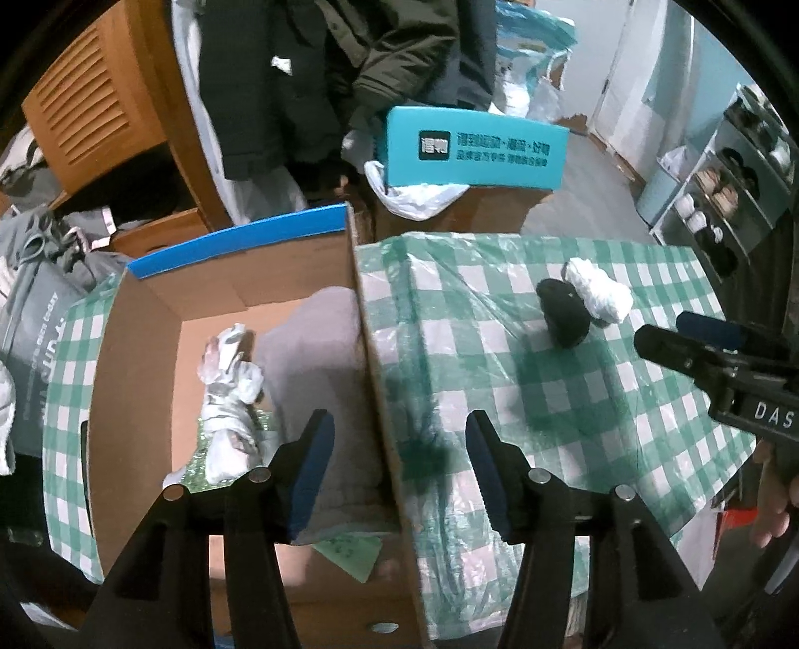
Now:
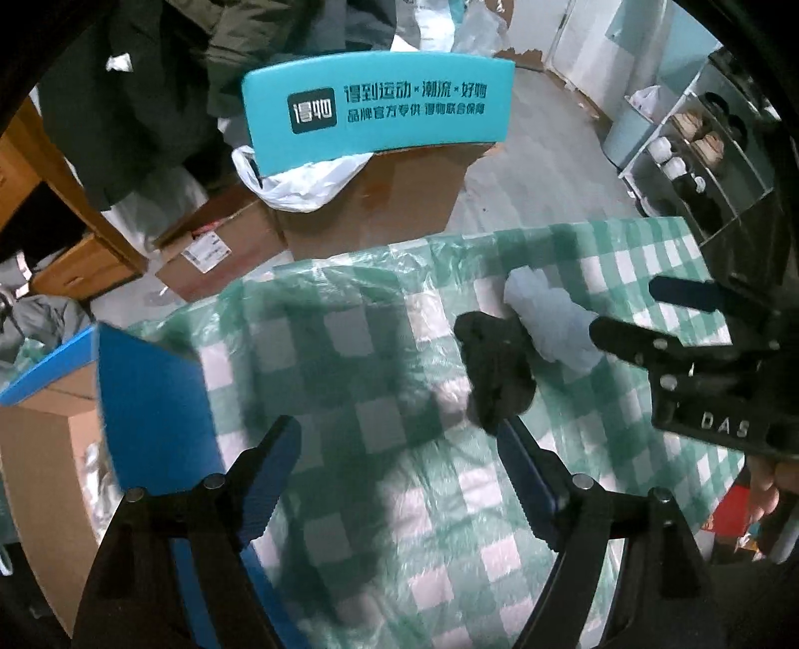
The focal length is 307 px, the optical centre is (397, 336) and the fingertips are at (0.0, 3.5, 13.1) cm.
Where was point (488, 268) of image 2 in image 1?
[555, 258]
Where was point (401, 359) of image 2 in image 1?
[505, 300]
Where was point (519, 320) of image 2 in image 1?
[575, 289]
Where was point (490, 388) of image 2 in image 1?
[562, 319]
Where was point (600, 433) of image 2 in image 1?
[633, 380]
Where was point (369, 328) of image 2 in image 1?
[486, 278]
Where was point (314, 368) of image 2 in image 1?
[452, 295]
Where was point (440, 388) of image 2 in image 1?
[529, 322]
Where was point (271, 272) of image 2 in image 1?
[423, 235]
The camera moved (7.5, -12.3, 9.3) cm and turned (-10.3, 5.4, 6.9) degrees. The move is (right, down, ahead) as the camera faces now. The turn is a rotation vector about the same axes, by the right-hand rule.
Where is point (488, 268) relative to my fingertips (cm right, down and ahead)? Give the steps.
In image 1: (555, 258)
Lens distortion: too large to triangulate
Depth ≈ 23.5 cm
Right of the camera ≈ 7.3 cm
Down from the camera ≈ -5.5 cm
From the fingertips = (right, down, depth) - fingertips = (7.3, -5.5, 23.5) - (0.0, 3.5, 13.1) = (7.3, -9.0, 10.4) cm
Between the fingers? no
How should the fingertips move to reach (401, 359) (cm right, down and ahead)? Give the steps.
In image 1: (505, 300)
Lens distortion: small
Without the rotation = (505, 300) rotated by (10.3, -5.4, -6.9) degrees = (469, 233)
Parallax in y = 233 - 359 = -126 px
Pixels from centre = 233 - 336 = -103 px
Depth = (focal length * move down - pixels from centre * move ahead) / parallax = (307 * (-12.3) - (-103) * 9.3) / (-126) = (-3776.1 - (-957.9)) / (-126) = -2818.2 / (-126) = 22.4 cm
Right of the camera = (x - centre x) * depth / focal length = (401 - 397) * 22.4 / 307 = 0.3 cm
Down from the camera = (y - centre y) * depth / focal length = (359 - 336) * 22.4 / 307 = 1.7 cm
From the fingertips = (right, down, depth) - fingertips = (0.3, 1.7, 22.4) - (0.0, 3.5, 13.1) = (0.3, -1.8, 9.3) cm
Between the fingers? no
